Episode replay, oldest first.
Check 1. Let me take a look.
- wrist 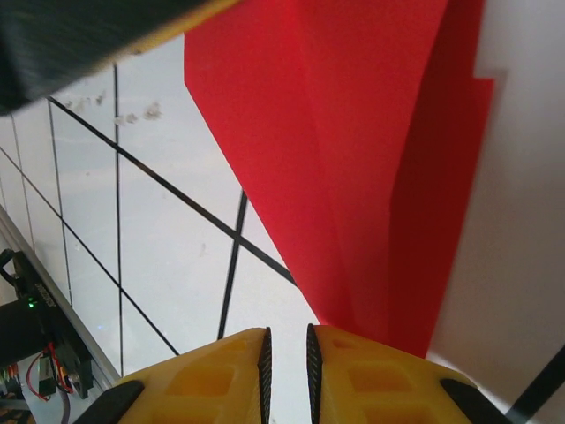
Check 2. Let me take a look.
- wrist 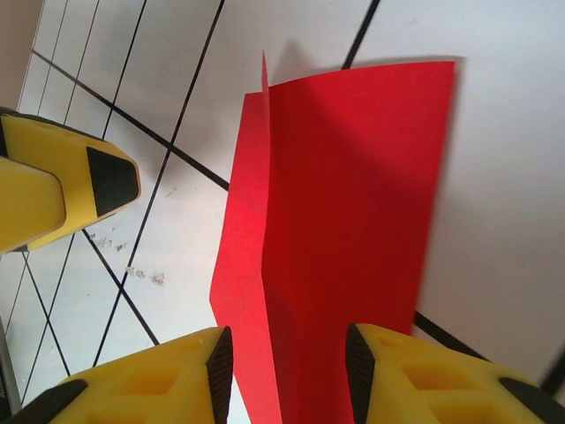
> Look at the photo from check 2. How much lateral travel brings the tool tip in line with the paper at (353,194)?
Approximately 2.3 centimetres to the right.
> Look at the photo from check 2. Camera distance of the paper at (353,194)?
Estimated at 12.3 centimetres.
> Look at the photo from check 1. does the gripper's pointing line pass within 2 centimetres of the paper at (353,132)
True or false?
False
